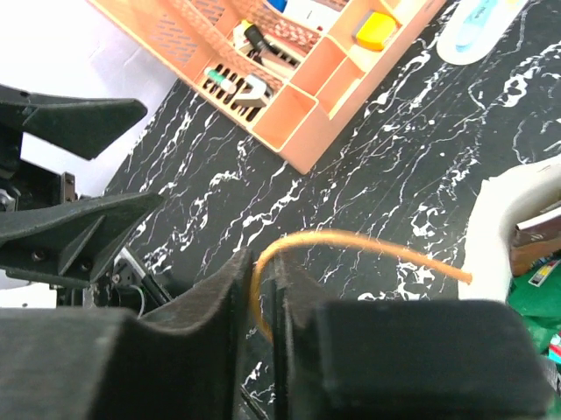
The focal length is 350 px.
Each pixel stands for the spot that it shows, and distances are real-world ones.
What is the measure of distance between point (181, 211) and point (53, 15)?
371 mm

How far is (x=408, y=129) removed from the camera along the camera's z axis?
18.24 inches

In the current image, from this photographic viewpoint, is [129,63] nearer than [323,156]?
No

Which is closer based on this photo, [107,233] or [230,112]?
[107,233]

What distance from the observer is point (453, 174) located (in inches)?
16.66

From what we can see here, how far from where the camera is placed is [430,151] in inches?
17.41

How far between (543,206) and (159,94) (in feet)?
2.35

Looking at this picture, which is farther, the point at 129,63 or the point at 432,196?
the point at 129,63

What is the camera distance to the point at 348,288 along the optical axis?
44.7cm

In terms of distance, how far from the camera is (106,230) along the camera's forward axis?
0.22 metres

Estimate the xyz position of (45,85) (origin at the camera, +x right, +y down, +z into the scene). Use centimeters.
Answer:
(-40.9, -22.2, 59.0)

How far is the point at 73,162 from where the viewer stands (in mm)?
694

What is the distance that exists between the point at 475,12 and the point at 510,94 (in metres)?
0.13

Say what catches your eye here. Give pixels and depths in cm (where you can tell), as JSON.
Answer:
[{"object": "green packet", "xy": [535, 298], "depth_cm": 27.0}, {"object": "cord handle", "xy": [351, 241]}]

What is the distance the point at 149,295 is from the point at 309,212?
1.032 feet

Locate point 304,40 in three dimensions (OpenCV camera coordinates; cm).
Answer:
(3.6, -26.4, 52.4)

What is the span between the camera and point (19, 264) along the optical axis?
19.9 cm

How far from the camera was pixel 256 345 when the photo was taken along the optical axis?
0.49 meters
